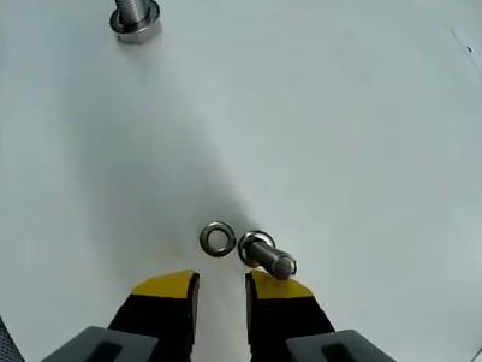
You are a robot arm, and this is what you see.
- Work out how far the small washer seen at [216, 226] is from the camera's viewpoint. Measure in cm. Answer in JSON.
- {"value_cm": 14.0}
- Is the small washer seen at [216, 226] small enough across to fit a 4 cm opening? Answer in JSON.
- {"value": true}
